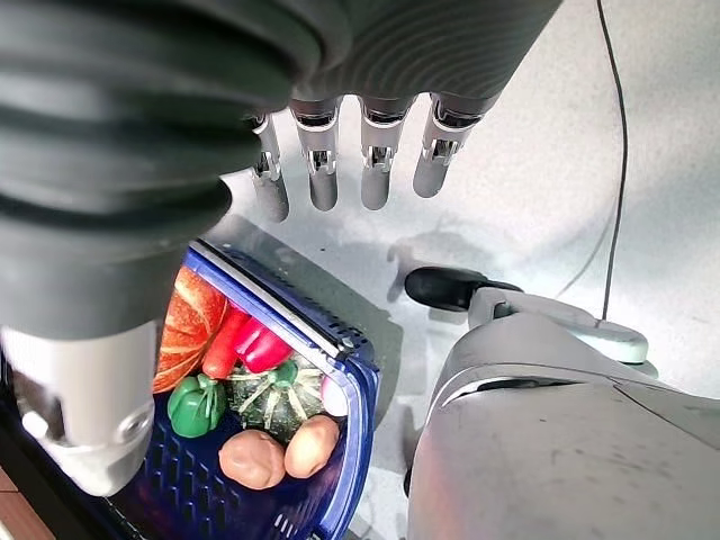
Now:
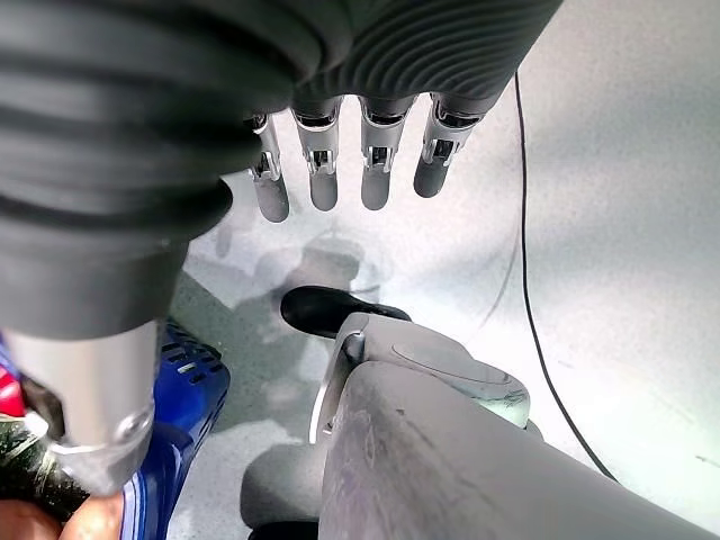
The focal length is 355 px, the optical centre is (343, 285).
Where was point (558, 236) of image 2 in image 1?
[677, 191]
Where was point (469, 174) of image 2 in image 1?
[571, 147]
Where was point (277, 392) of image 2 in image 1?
[410, 360]
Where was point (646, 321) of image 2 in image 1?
out of view
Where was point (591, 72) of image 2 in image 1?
[691, 21]
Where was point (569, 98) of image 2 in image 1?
[671, 51]
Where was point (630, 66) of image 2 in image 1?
out of view
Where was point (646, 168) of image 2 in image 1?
out of view
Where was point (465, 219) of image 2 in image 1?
[571, 190]
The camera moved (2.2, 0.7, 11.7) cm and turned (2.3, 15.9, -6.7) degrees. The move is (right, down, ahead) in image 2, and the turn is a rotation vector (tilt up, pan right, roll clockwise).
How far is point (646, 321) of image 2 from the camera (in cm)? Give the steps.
Match in image 1: out of view, so can't triangulate
Depth ~ 55.3 cm
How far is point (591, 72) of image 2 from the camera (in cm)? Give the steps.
Match in image 1: (691, 21)
Lens distortion: too large to triangulate
Depth ~ 54.5 cm
